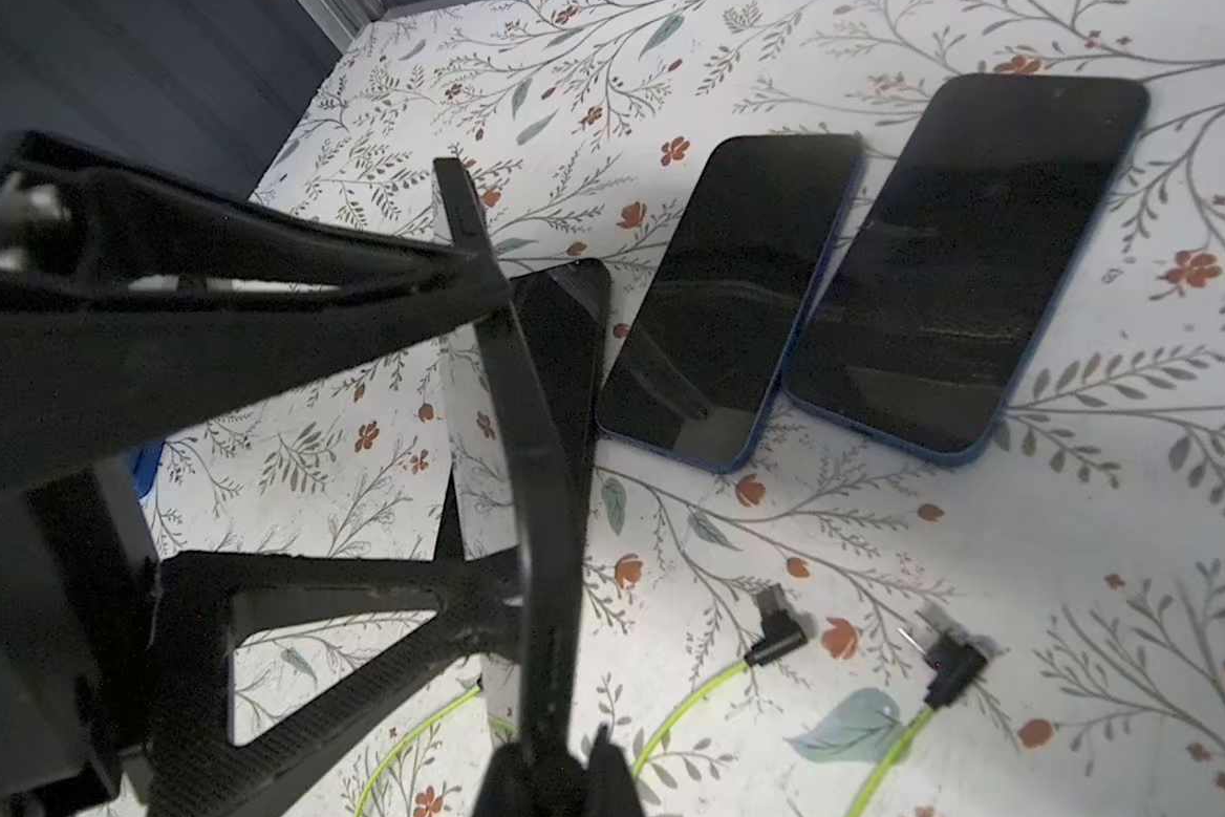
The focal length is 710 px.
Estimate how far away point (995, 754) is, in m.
0.188
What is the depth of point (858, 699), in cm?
20.9
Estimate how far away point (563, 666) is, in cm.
8.9
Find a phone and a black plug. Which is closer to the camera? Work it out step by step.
Phone: at (944, 291), depth ≈ 24.7 cm
Black plug: at (782, 637), depth ≈ 22.2 cm
Comparison: 22.2 < 24.7
Closer: black plug
